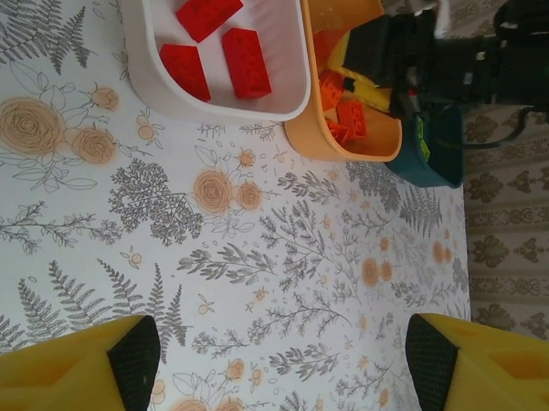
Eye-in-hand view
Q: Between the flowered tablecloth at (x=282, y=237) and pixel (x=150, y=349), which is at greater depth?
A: It's the flowered tablecloth at (x=282, y=237).
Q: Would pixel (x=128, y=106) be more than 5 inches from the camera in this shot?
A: Yes
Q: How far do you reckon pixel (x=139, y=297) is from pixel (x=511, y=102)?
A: The distance is about 34.2 centimeters.
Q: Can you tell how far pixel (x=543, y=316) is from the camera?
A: 65.1 centimeters, roughly.
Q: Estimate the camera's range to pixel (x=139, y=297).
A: Somewhere near 27.2 centimeters.
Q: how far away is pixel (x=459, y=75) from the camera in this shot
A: Looks like 30.0 centimeters.
